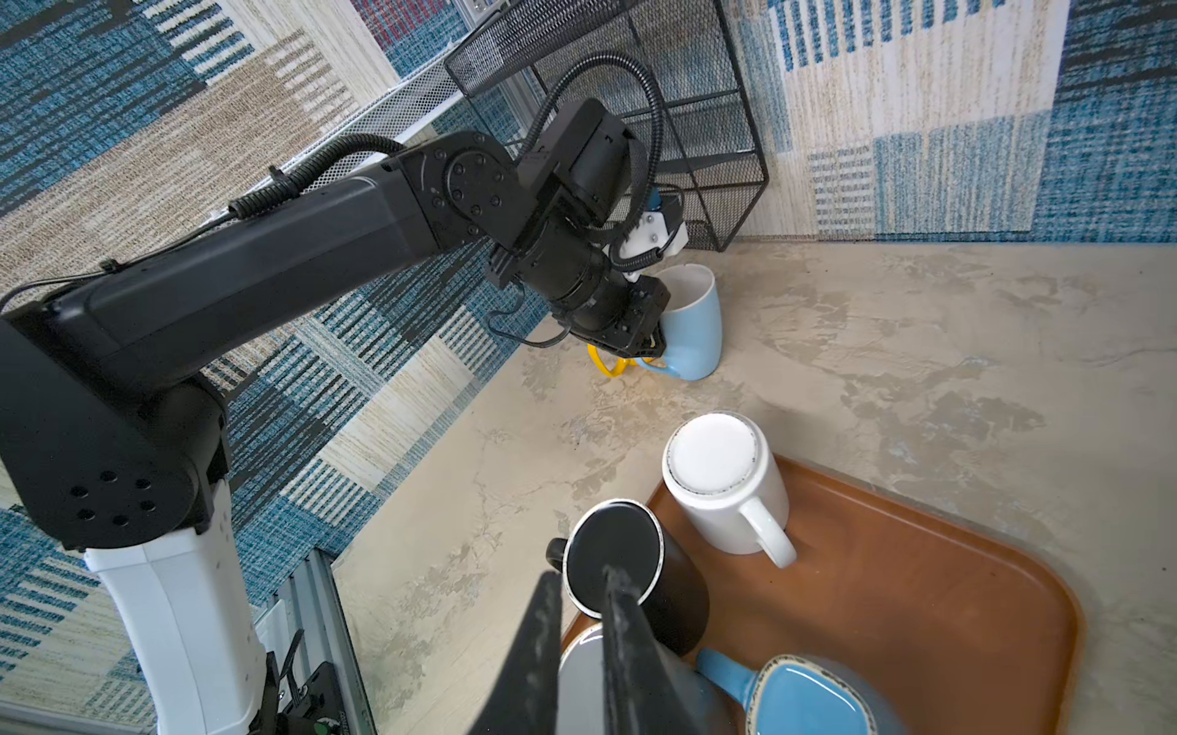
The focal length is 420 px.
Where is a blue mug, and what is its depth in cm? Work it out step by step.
Pixel: (693, 325)
Opposite edges: (674, 376), (698, 264)
Span in the image = √((698 - 674)² + (376 - 264)²) = 115 px
Real span ≈ 12.0 cm
Distance from the camera = focal length · real span / span in the image = 420 · 12.0 / 115 = 43.8 cm
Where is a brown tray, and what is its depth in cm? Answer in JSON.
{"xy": [909, 598], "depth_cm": 27.3}
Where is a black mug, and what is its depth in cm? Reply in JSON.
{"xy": [618, 537], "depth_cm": 30.1}
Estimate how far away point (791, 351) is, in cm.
44.6
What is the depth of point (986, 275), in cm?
39.1
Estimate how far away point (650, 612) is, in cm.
26.6
